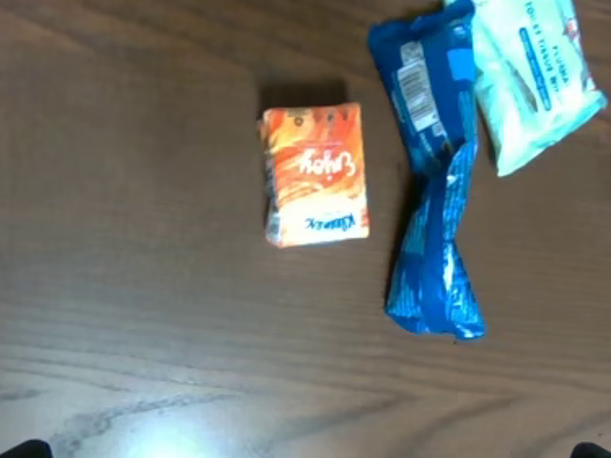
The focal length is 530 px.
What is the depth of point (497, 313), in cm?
35.8
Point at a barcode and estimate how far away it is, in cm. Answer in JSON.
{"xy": [416, 85], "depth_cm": 29.1}
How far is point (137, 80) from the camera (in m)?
0.282
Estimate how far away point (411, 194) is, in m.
0.331
